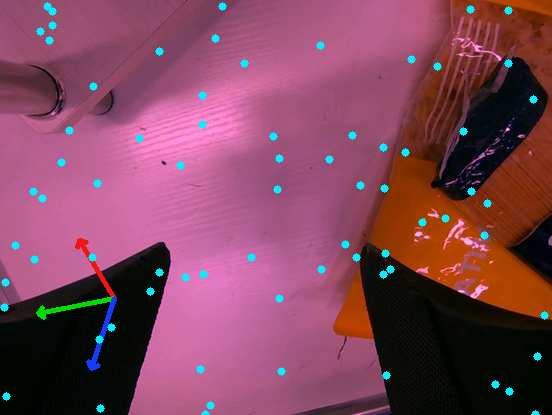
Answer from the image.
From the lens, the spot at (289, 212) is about 27.9 centimetres away.
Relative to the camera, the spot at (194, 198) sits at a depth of 27.3 centimetres.
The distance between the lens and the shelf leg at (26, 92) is 16.2 centimetres.
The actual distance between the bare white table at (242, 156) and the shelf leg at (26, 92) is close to 14.1 centimetres.
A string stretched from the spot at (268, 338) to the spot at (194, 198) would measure 14.4 centimetres.
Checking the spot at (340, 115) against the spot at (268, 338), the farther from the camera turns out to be the spot at (268, 338).
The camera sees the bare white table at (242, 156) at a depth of 26.6 centimetres.
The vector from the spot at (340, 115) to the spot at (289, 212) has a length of 8.6 centimetres.
